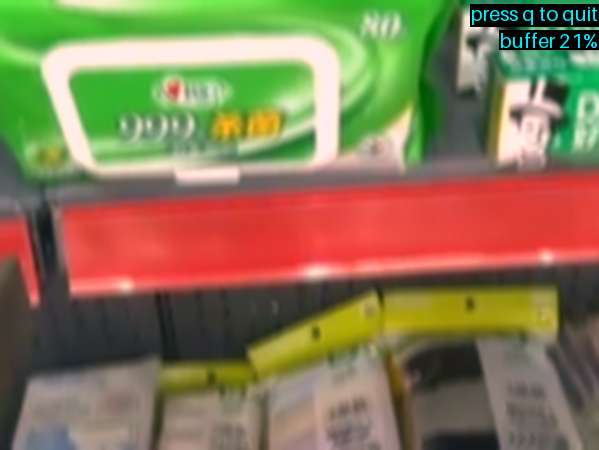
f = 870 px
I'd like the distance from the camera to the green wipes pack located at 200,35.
34.1cm.
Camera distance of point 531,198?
40.5cm.
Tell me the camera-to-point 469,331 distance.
78.6cm.
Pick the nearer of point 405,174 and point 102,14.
Point 102,14.
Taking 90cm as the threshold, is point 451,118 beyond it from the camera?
Nope.
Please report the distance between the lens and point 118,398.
78.8cm.
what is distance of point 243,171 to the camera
40.0cm.
